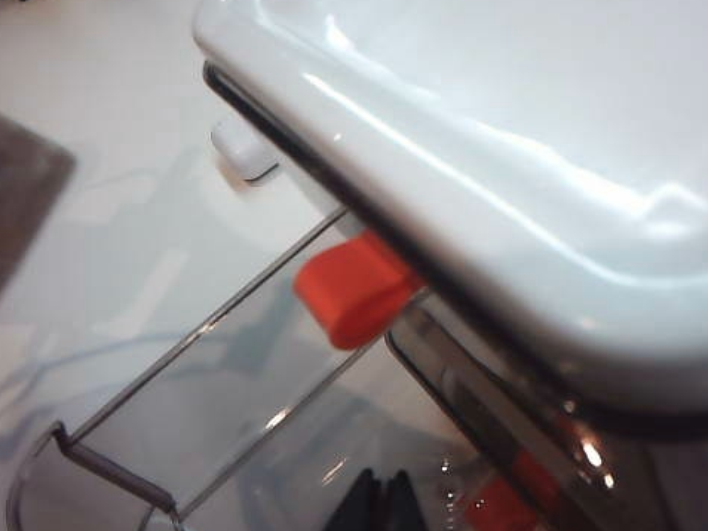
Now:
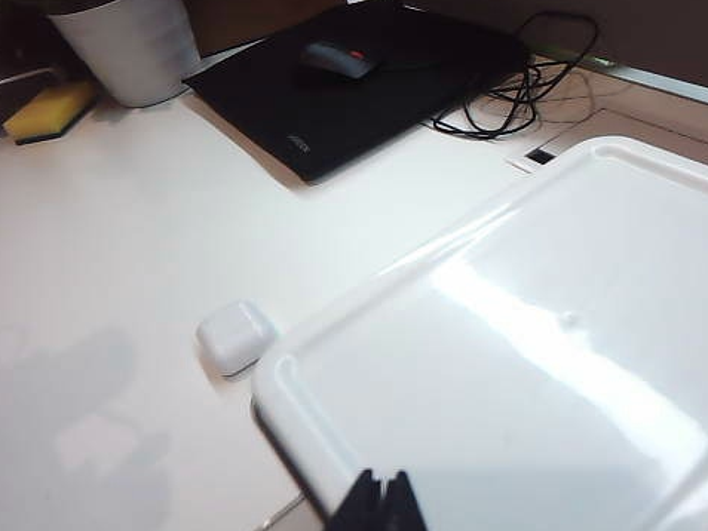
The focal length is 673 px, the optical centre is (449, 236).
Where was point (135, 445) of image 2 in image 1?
[158, 263]
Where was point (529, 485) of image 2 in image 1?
[680, 19]
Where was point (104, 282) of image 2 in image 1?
[115, 112]
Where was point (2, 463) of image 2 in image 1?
[21, 299]
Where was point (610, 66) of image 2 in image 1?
out of view
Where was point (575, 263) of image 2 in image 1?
out of view
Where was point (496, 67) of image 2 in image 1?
out of view
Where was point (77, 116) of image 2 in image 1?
out of view
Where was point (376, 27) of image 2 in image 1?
out of view
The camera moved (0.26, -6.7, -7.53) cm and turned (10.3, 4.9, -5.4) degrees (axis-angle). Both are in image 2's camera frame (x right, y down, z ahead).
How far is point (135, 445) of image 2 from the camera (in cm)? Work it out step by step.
Same point in image 1: (158, 263)
Lens distortion: small
Corrected for the turn = (158, 263) rotated by (-10.3, -4.9, 5.4) degrees = (73, 358)
Parallax in y = 358 - 445 = -87 px
Pixels from centre = 358 - 236 = 122 px
Depth = (focal length * move down - pixels from centre * move ahead) / parallax = (673 * (-6.7) - 122 * (-7.53)) / (-87) = (-4509.1 - (-918.66)) / (-87) = -3590.44 / (-87) = 41.3 cm
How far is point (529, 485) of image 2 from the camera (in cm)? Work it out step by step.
Same point in image 1: (680, 19)
Lens distortion: small
Corrected for the turn = (680, 19) rotated by (-10.3, -4.9, 5.4) degrees = (623, 169)
Parallax in y = 169 - 485 = -316 px
Pixels from centre = 169 - 236 = -67 px
Depth = (focal length * move down - pixels from centre * move ahead) / parallax = (673 * (-6.7) - (-67) * (-7.53)) / (-316) = (-4509.1 - 504.51) / (-316) = -5013.61 / (-316) = 15.9 cm
